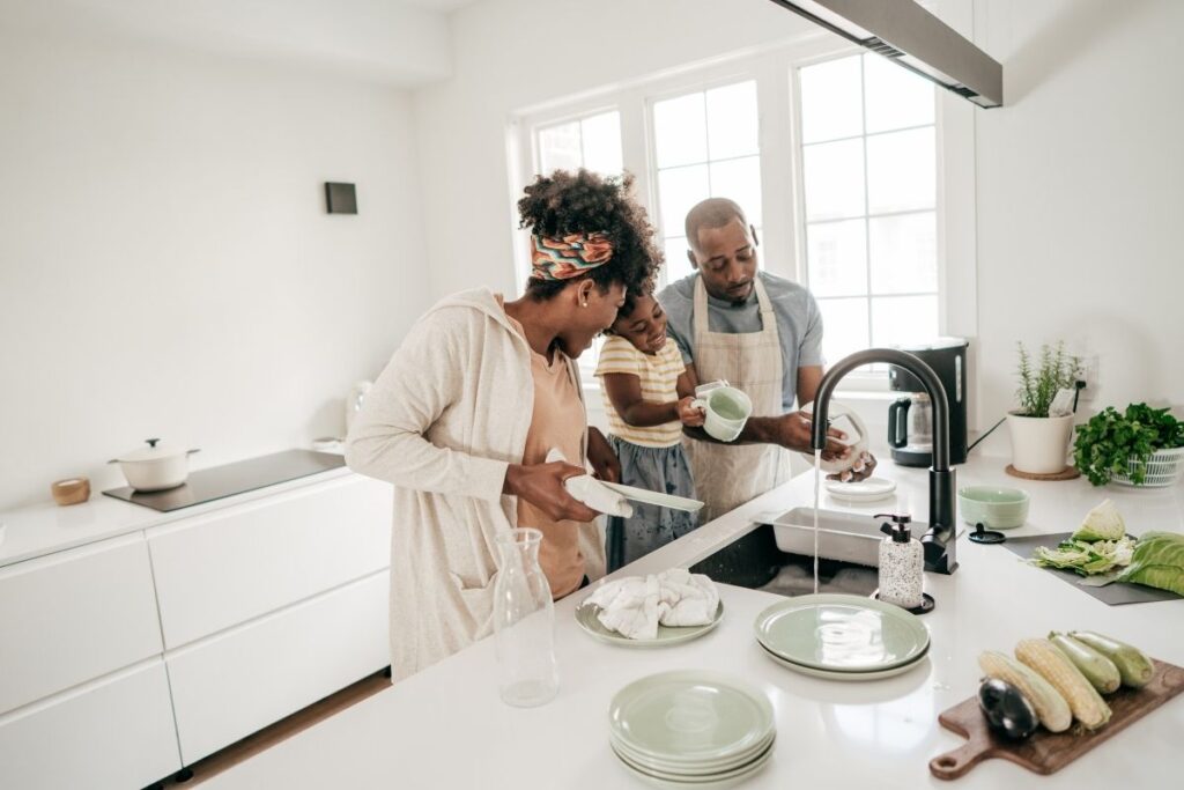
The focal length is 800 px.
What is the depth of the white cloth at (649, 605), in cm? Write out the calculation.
Edge pixels: (580, 606), (716, 584)
Actual size ≈ 22.3 cm
Size in pixels = sqrt((716 - 580)^2 + (606 - 584)^2) = 138 px
Depth = focal length * actual size / size in pixels = 800 * 22.3 / 138 = 129.3 cm
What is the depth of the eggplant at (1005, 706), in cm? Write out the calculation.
Edge pixels: (1005, 680), (1006, 741)
Actual size ≈ 7.0 cm
Size in pixels = sqrt((1006 - 1005)^2 + (741 - 680)^2) = 61 px
Depth = focal length * actual size / size in pixels = 800 * 7.0 / 61 = 91.8 cm
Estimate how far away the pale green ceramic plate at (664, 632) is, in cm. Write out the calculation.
Edge pixels: (575, 619), (721, 620)
Actual size ≈ 23.0 cm
Size in pixels = sqrt((721 - 575)^2 + (620 - 619)^2) = 146 px
Depth = focal length * actual size / size in pixels = 800 * 23.0 / 146 = 126.0 cm
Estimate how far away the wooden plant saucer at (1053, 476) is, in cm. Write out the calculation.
Edge pixels: (1005, 472), (1080, 474)
Actual size ≈ 20.2 cm
Size in pixels = sqrt((1080 - 1005)^2 + (474 - 472)^2) = 75 px
Depth = focal length * actual size / size in pixels = 800 * 20.2 / 75 = 215.5 cm
